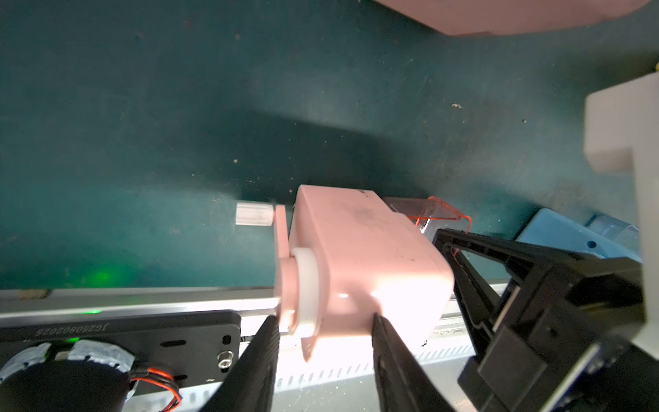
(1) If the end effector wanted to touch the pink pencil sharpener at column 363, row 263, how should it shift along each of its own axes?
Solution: right by 0.014 meters, up by 0.027 meters, forward by 0.008 meters
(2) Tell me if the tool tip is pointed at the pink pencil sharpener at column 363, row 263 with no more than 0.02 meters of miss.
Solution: nope
